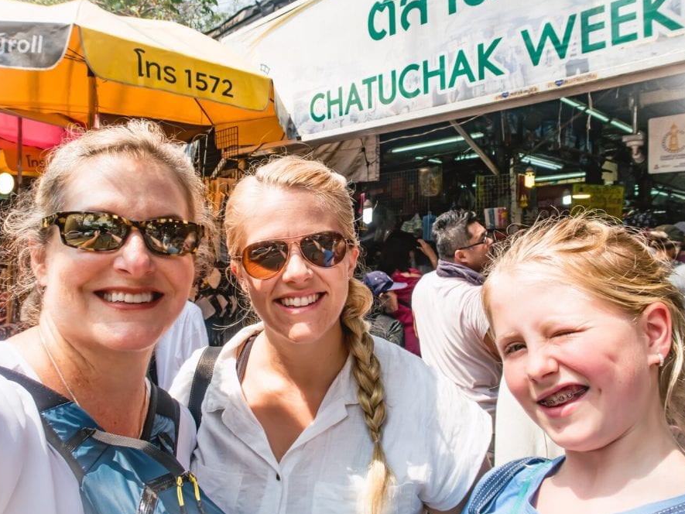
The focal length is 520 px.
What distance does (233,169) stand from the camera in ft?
18.2

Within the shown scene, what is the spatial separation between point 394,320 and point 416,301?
57cm

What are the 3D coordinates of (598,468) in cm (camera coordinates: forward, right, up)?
(118, 58, -48)

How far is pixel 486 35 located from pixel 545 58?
519 millimetres

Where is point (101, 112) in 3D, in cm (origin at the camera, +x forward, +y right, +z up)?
(525, -240, 144)

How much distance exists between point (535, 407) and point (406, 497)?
569mm

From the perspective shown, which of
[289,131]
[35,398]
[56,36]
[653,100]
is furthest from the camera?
[289,131]

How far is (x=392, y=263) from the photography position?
19.1 feet

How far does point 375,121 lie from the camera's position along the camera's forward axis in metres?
4.39

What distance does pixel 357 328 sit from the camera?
1.84m

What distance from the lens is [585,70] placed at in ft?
10.4

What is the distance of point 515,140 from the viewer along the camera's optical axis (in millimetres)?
5227

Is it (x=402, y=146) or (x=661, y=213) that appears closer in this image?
(x=661, y=213)

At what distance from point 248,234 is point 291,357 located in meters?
0.44

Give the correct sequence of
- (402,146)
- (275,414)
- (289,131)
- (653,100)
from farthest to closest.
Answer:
(402,146) > (289,131) > (653,100) > (275,414)

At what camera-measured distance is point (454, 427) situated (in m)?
1.65

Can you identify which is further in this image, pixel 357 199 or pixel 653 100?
pixel 357 199

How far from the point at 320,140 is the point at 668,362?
4035 mm

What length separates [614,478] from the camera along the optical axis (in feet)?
3.74

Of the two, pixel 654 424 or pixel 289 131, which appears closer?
pixel 654 424

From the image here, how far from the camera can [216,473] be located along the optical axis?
1.61 metres

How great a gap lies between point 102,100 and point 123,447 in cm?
483

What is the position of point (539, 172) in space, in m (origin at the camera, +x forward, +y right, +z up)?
(6.13, 2.33, 1.00)
